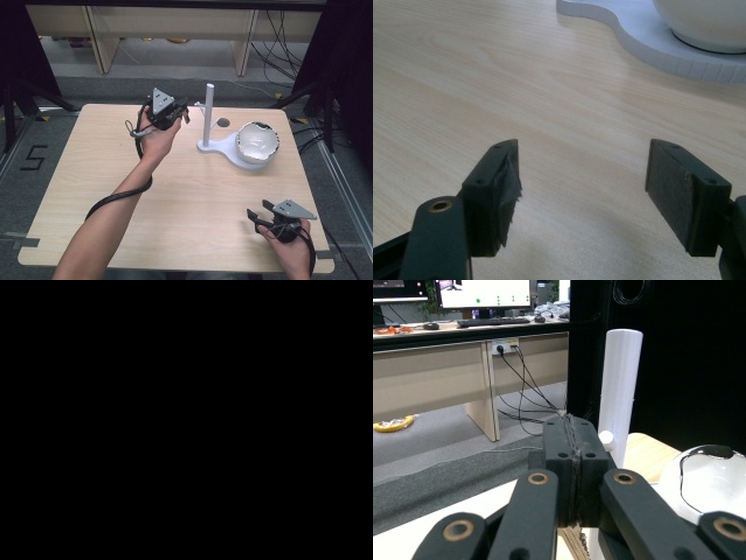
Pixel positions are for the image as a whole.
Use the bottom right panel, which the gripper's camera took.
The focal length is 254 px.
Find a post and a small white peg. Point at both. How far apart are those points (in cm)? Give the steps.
Post: at (619, 379), depth ≈ 15.0 cm
Small white peg: at (605, 439), depth ≈ 10.4 cm
Gap across the image ≈ 3.7 cm
Depth gap = 15.0 - 10.4 = 4.6 cm
Distance = √(gap across the image² + depth gap²) = √(3.7² + 4.6²) = 5.9 cm
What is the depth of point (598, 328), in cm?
121.4
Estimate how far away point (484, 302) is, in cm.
168.6
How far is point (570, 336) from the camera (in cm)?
126.5
